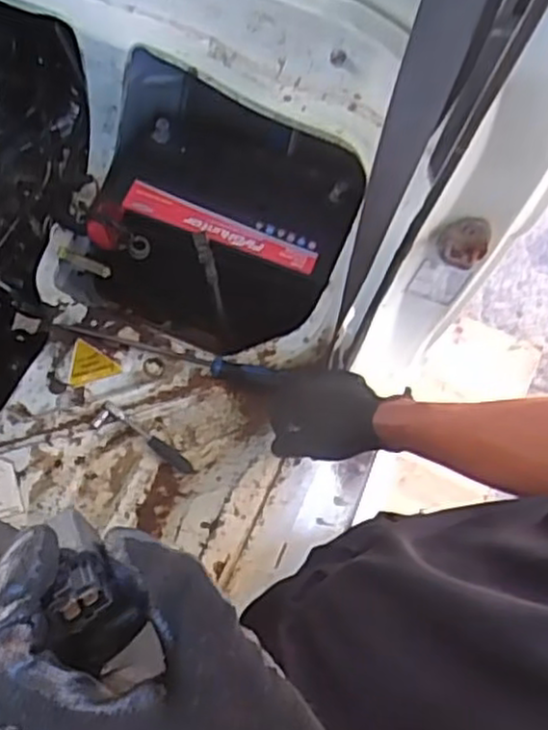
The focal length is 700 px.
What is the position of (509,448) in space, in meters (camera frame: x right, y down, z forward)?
(0.170, 0.068, 0.572)

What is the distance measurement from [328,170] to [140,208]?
26.2cm

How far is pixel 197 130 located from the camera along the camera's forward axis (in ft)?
3.218

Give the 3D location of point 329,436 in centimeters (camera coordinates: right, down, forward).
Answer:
(5.0, 7.7, 73.9)

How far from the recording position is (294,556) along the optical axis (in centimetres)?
75.2

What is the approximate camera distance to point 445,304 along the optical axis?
841 mm

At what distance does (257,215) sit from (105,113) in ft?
0.739

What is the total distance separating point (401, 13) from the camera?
2.632 feet

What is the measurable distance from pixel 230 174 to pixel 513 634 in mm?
752

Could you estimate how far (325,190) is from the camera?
951 mm

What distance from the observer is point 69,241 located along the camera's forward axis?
877mm

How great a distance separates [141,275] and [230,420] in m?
0.235

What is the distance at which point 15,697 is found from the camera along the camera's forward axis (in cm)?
20.4

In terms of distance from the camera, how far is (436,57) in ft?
2.223

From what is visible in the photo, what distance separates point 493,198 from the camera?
0.806 meters

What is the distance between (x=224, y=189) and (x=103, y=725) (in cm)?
76.4

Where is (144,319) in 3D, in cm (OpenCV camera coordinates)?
(-19.5, -6.2, 102.0)
